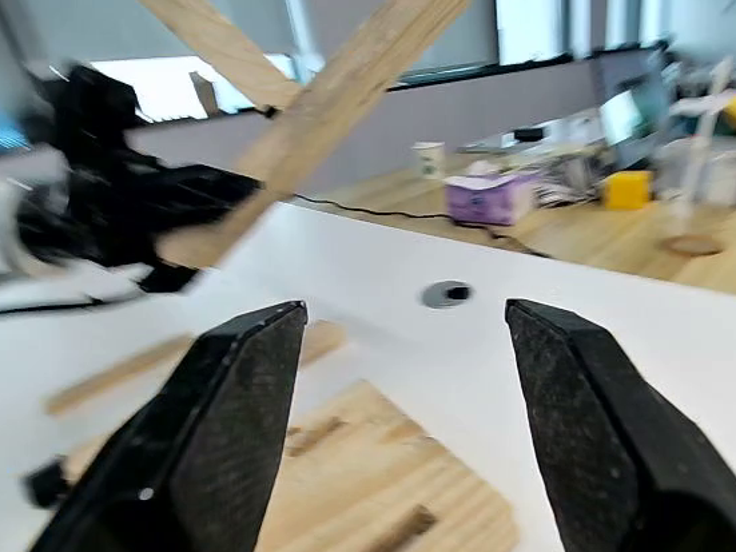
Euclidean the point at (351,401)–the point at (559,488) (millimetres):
213
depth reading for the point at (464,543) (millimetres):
179
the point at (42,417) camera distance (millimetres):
365
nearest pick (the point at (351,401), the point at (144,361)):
point at (351,401)
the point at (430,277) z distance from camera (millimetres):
510
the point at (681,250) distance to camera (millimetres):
504
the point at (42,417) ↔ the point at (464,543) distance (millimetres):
374
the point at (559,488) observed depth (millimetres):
67
